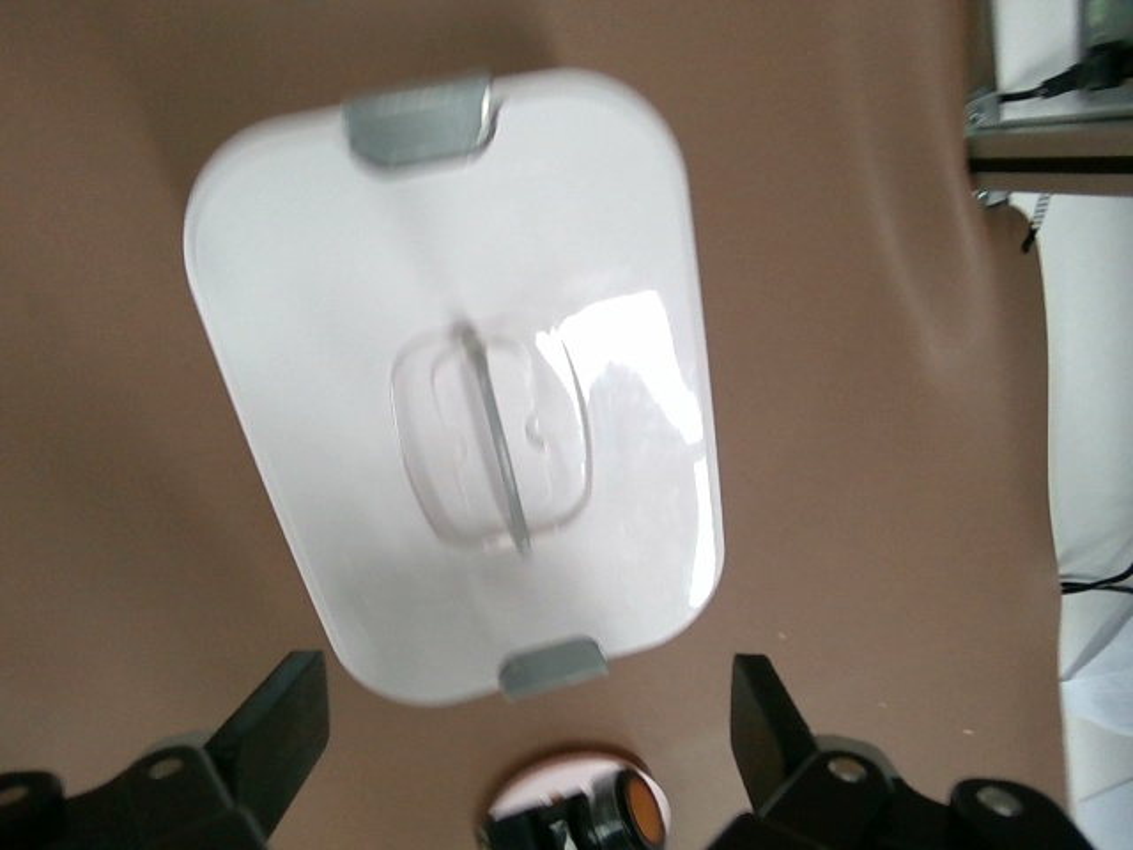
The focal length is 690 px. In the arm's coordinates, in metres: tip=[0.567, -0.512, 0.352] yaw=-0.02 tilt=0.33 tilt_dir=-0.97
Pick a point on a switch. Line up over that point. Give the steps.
Switch: pixel (634, 815)
Going straight down, the gripper lands at: (472, 419)
Gap right in the image: about 0.053 m
Gap up in the image: about -0.149 m
Image right, in the arm's axes = (cos(yaw), sin(yaw)) = (cos(-0.02), sin(-0.02)) = (1.000, -0.020)
Image up, in the arm's axes = (-sin(yaw), cos(yaw)) = (0.020, 1.000)
Move = gap right * image right + gap up * image up = 0.053 * (1.000, -0.020) + (-0.149) * (0.020, 1.000) = (0.050, -0.150) m
Target = tip + move = (0.567, -0.512) + (0.050, -0.150) = (0.617, -0.662) m
Length of the move = sqrt(0.050^2 + (-0.150)^2) = 0.158 m
Lined up already (within 0.02 m)? 0.158 >= 0.02, so no
